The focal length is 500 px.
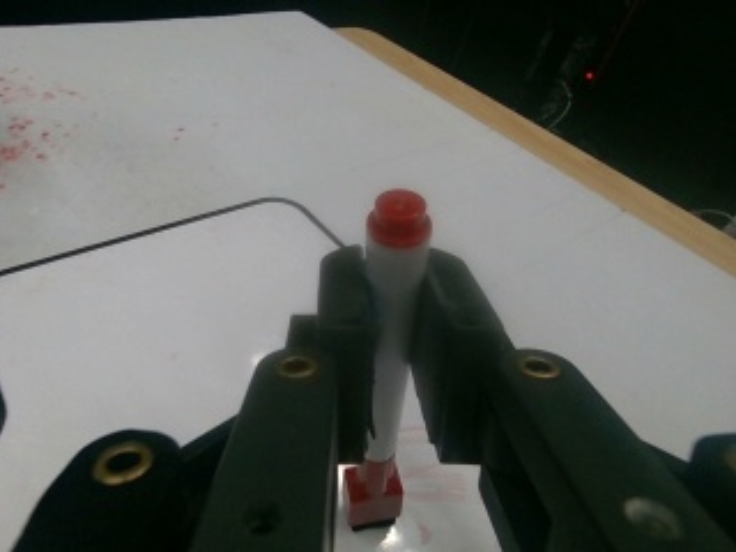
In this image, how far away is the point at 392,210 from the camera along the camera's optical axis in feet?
0.28

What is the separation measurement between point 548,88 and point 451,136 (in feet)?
5.14

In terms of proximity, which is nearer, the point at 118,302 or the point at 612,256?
the point at 118,302

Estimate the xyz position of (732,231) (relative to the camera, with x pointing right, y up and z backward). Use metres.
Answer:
(1.008, 0.124, -1.421)

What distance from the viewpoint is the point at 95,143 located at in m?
0.28

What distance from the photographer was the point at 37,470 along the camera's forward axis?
0.15m

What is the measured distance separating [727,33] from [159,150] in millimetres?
1651

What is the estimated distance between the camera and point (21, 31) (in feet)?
1.22

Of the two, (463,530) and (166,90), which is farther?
(166,90)

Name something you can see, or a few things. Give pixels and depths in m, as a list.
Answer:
- red cap [399, 219]: 0.084 m
- white marker [389, 346]: 0.098 m
- paddle-shaped whiteboard [146, 334]: 0.195 m

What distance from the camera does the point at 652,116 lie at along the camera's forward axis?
5.255 feet

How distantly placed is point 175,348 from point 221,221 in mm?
83

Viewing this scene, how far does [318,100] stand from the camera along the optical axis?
1.273ft

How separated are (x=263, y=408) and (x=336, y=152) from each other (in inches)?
11.36

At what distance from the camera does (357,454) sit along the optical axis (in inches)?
3.21

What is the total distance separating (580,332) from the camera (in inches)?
10.05

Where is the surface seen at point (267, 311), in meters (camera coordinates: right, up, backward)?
(-0.044, -0.016, -0.217)

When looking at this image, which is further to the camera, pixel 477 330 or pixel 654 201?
pixel 654 201
